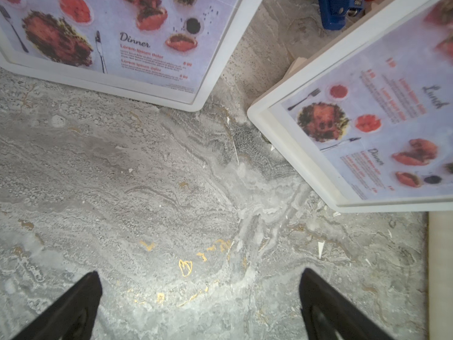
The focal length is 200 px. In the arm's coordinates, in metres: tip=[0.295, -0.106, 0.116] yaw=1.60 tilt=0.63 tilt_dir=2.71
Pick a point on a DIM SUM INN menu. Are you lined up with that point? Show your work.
DIM SUM INN menu: pixel (138, 31)
Going straight down, the gripper lands at: (166, 229)
Offset right in the image ≈ -0.028 m
Offset up in the image ≈ 0.131 m
Image right, in the arm's axes = (cos(yaw), sin(yaw)) = (cos(1.60), sin(1.60)) = (-0.029, 1.000)
Image up, in the arm's axes = (-sin(yaw), cos(yaw)) = (-1.000, -0.029)
Move = offset right × image right + offset up × image up = -0.028 × (-0.029, 1.000) + 0.131 × (-1.000, -0.029) = (-0.130, -0.032) m
Goal = tip + move = (0.295, -0.106) + (-0.130, -0.032) = (0.165, -0.138) m
Length of the move = √((-0.130)² + (-0.032)²) = 0.134 m
Lined up (within 0.02 m)? 0.134 ≥ 0.02, so no
